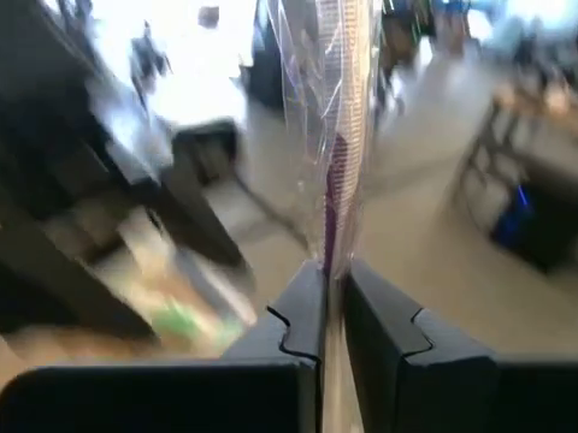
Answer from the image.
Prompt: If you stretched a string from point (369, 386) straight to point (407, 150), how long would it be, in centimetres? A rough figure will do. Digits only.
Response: 363

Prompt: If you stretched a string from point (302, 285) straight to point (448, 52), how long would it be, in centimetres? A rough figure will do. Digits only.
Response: 574

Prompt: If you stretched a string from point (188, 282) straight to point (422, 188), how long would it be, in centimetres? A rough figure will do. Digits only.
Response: 263

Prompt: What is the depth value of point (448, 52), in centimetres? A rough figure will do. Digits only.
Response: 499

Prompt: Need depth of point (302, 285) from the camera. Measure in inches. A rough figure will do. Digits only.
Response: 3

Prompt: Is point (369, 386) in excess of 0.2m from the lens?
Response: No

